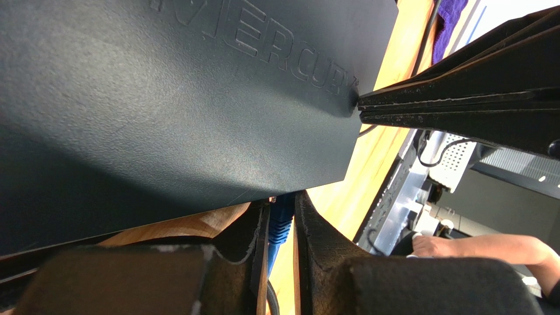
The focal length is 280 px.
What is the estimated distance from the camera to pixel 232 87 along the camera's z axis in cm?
7.6

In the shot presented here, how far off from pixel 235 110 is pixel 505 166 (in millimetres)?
4461

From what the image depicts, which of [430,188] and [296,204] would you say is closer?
[296,204]

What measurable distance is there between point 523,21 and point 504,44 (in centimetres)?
2.4

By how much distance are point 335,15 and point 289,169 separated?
0.06m

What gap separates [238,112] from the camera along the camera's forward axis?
81 mm

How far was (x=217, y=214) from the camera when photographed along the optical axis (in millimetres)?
122

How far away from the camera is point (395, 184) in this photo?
0.50 m

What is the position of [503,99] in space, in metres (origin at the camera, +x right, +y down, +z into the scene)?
(0.072, -0.020, 0.093)

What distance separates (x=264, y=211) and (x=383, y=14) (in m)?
0.11

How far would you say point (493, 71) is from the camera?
0.304 feet

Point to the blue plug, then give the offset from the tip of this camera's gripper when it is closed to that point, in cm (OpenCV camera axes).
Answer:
(283, 209), offset (0.0, 0.4, -1.6)

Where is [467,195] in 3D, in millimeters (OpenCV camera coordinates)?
(2336, 444, 3575)

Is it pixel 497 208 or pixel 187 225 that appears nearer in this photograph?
pixel 187 225

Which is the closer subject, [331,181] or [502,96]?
[502,96]

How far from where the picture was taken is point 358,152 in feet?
0.88

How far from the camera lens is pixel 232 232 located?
0.292ft

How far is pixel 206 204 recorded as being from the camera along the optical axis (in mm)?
86
